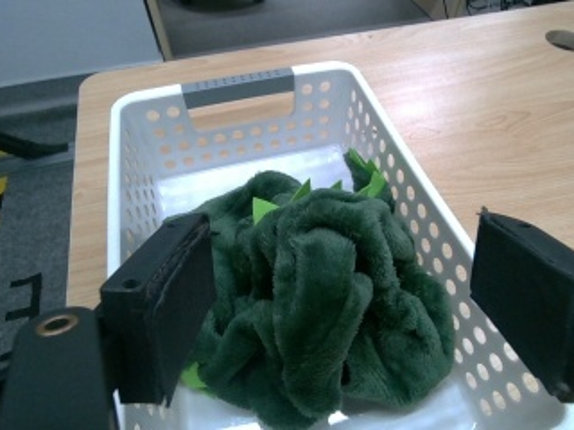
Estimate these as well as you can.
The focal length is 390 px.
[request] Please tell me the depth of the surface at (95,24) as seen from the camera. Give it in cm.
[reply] The depth is 125.3 centimeters.
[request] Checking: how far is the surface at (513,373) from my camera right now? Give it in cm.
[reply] About 17.1 centimeters from the camera.
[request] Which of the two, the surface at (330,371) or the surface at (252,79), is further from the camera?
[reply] the surface at (252,79)
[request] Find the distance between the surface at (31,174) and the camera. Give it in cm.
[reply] 115.8 centimeters.
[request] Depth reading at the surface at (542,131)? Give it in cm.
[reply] Estimated at 34.8 centimeters.
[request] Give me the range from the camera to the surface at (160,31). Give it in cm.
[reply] About 132.0 centimeters from the camera.
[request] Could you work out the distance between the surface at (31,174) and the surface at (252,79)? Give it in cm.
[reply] That's roughly 113.6 centimeters.
